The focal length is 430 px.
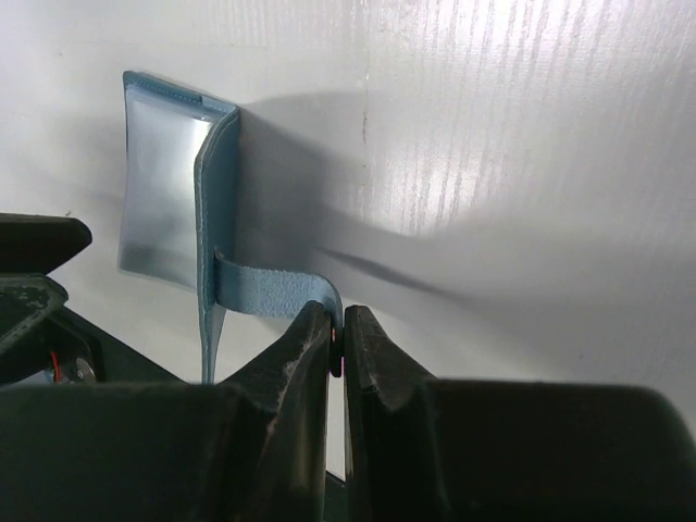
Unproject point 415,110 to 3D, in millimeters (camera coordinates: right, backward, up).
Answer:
(23, -146, 54)

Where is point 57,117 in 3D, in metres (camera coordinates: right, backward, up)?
(-0.189, -0.267, 0.096)

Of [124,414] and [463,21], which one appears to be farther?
[463,21]

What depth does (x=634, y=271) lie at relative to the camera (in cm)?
12.9

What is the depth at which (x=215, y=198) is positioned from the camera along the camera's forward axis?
0.568ft

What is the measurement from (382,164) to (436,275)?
0.156 ft

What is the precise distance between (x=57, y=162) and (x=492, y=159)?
29.1cm

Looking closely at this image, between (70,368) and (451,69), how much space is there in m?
0.41

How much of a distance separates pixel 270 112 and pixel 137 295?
180 millimetres

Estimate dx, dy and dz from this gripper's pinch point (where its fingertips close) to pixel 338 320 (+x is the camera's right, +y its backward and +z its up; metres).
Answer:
(-0.001, 0.018, 0.002)

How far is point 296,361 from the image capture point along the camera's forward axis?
0.09m

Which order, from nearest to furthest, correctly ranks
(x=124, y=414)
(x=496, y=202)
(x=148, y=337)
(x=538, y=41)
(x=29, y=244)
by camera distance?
(x=124, y=414) < (x=538, y=41) < (x=496, y=202) < (x=29, y=244) < (x=148, y=337)

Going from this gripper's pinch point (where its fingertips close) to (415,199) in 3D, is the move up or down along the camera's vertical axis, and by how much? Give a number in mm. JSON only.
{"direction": "up", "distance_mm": 43}

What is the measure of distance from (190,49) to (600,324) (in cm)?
20.2

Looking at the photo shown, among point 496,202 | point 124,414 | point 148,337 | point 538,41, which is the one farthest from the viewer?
point 148,337

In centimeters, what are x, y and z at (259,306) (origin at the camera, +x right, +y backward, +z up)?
(-3.6, -16.9, -1.6)

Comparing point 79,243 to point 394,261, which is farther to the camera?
point 79,243

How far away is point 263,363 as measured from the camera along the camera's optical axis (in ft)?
0.28

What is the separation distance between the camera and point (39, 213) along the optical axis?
0.33 meters

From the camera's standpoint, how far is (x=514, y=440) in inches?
1.14

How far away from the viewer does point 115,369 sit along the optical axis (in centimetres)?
34.9

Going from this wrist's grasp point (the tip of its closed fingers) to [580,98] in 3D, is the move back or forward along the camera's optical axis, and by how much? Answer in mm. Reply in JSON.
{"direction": "back", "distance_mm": 28}

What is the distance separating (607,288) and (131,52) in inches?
9.37

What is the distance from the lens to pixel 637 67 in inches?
4.42

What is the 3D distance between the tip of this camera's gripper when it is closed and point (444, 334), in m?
0.05

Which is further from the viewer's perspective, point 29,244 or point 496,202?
point 29,244

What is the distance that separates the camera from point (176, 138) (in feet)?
0.63
